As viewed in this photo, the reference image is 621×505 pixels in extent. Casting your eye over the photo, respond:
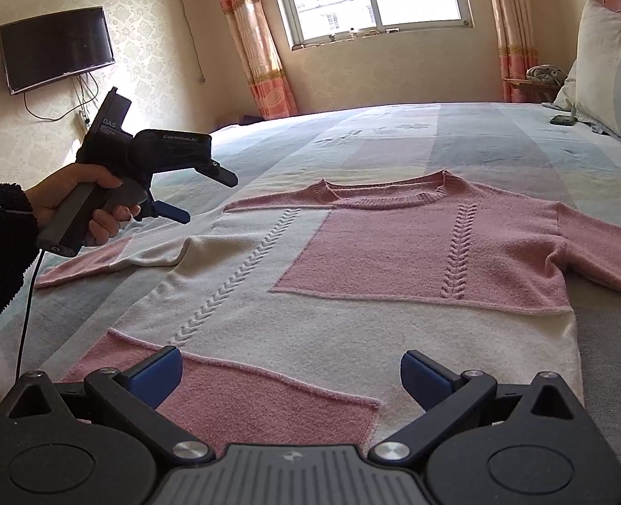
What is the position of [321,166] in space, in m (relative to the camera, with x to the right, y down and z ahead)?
(0.023, -0.176, 0.688)

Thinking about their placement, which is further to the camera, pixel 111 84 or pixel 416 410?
pixel 111 84

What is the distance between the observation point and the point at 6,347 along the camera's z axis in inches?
14.01

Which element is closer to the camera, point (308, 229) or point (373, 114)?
point (308, 229)

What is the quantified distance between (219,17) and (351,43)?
1.144 meters

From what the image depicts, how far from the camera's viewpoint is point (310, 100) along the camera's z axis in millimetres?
2605

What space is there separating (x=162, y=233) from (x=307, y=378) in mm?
416

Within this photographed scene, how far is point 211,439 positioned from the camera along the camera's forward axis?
200mm

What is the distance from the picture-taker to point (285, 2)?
7.419 feet

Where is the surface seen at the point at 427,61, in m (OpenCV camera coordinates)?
(0.860, -1.385, 2.109)

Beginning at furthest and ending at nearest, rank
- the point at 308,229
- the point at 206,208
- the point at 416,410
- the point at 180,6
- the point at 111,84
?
the point at 180,6, the point at 111,84, the point at 206,208, the point at 308,229, the point at 416,410

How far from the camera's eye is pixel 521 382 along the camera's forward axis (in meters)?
0.183

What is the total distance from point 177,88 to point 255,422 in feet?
8.784

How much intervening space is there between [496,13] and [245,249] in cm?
238.1

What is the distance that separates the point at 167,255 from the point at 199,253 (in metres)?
0.068

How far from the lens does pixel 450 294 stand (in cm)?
27.8

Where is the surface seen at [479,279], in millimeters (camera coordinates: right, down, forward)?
(155, 23, 286)

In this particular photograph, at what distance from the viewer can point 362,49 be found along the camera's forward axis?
2.250 m

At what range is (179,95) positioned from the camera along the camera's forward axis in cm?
230.8

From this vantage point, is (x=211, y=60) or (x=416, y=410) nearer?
(x=416, y=410)

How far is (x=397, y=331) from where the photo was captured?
0.844 feet

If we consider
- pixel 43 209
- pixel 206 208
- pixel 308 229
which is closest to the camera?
pixel 43 209

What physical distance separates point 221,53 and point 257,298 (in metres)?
2.889
